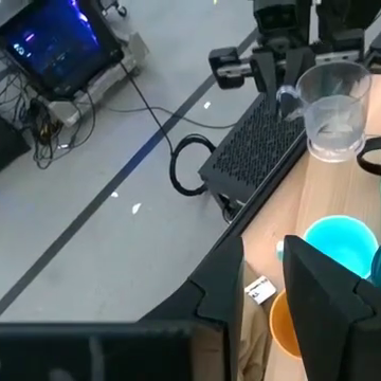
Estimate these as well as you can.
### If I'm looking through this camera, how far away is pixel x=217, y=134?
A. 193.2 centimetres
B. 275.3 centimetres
A

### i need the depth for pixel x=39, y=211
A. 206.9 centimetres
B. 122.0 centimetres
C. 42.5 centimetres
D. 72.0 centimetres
A

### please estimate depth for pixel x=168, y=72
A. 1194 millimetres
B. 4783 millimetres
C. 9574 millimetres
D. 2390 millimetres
D

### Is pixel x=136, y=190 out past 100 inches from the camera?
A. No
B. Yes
A

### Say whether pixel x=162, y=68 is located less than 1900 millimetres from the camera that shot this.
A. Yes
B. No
B

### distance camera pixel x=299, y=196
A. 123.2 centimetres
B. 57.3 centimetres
B

